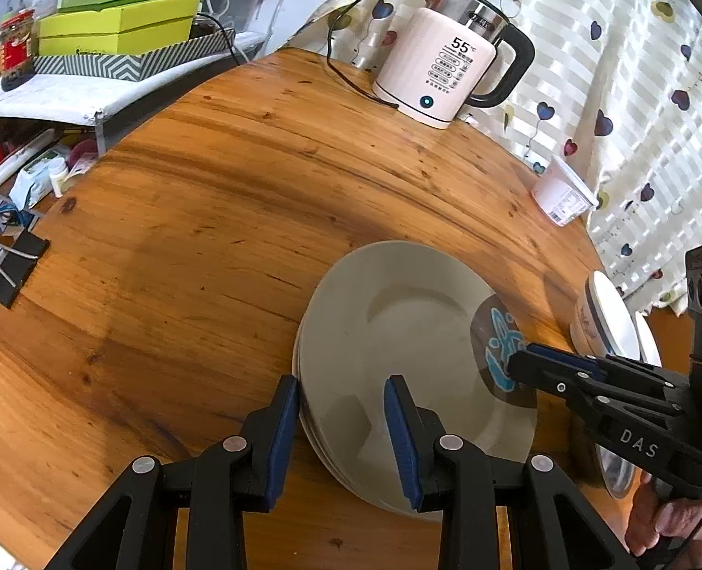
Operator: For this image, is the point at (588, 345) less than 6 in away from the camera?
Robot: no
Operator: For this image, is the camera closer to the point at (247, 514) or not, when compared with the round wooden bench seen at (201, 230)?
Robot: yes
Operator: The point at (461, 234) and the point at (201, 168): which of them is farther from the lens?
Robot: the point at (461, 234)
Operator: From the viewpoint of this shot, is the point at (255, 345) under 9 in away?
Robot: yes
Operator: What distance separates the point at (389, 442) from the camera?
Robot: 4.7 in
